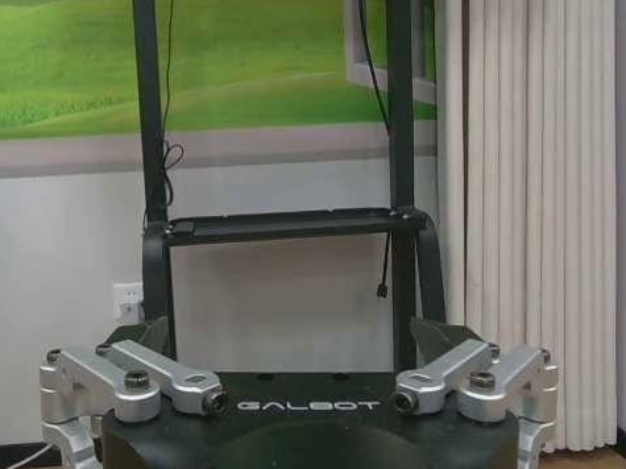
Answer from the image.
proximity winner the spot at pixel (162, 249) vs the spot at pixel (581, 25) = spot at pixel (162, 249)
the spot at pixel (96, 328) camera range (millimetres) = 1156
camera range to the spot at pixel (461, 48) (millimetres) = 1050
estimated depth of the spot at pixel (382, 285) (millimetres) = 1109
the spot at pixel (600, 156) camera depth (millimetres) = 1121
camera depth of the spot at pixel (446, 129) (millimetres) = 1094
